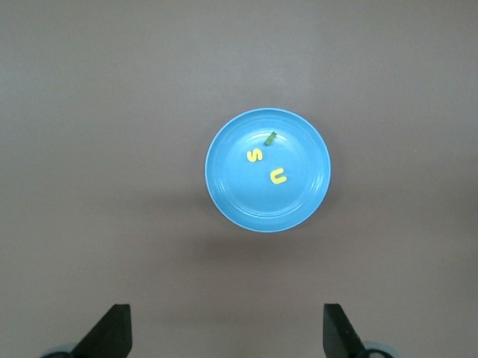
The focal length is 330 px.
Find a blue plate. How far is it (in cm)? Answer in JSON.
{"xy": [264, 204], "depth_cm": 54.0}
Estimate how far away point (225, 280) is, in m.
0.573
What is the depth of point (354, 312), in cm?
58.2
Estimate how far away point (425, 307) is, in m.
0.580
